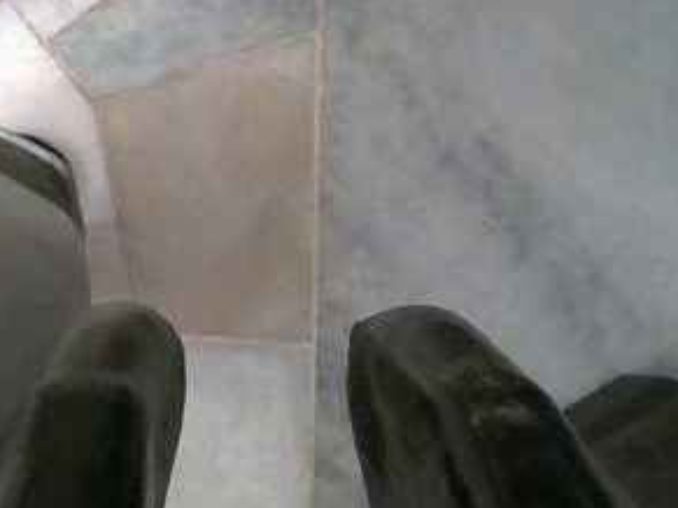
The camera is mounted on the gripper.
Range to pixel (481, 404) in centimetres?
Answer: 7.4 cm
Estimate depth: pixel (446, 285). In centimetres, please.
Answer: 66.2 cm
How far away from the viewer does pixel (418, 145) sit in centimetres?
Answer: 63.8 cm
Tell me if pixel (334, 208) is beyond 84 cm from the camera. Return a boolean.
Answer: false
Now find how far pixel (357, 196) is from pixel (131, 66). In centimetres, please.
Answer: 17.0 cm
Checking: how far is pixel (357, 196) from my camera right now in centimetres?
Answer: 63.4 cm
is pixel (399, 238) closer than 40 cm to the camera
Return a boolean.
Answer: false
Could you work out the distance between pixel (446, 285) and pixel (334, 208) in centimetres?
Answer: 9.7 cm
